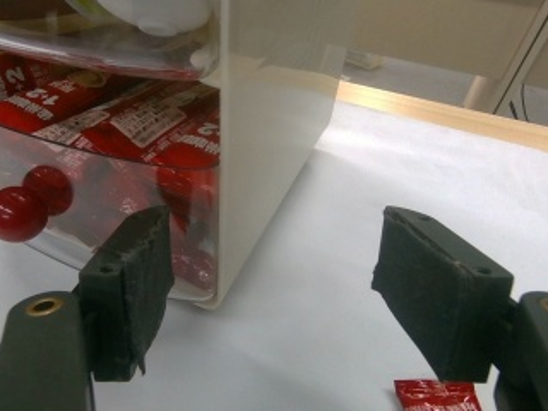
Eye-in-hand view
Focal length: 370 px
depth reading for the point at (500, 95):
1.38 meters.
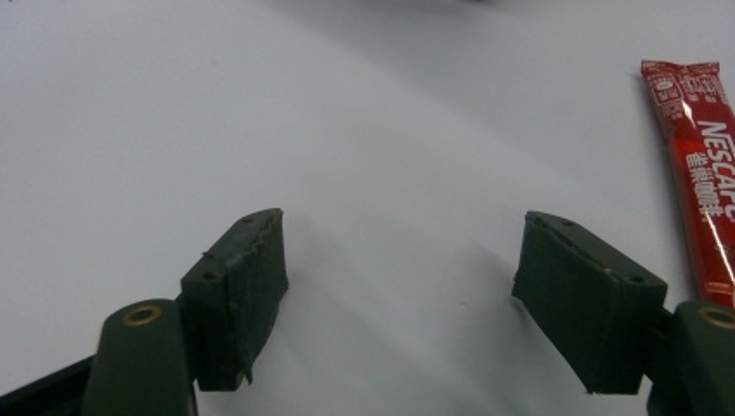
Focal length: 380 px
depth reading for the point at (716, 155):
0.12 meters.
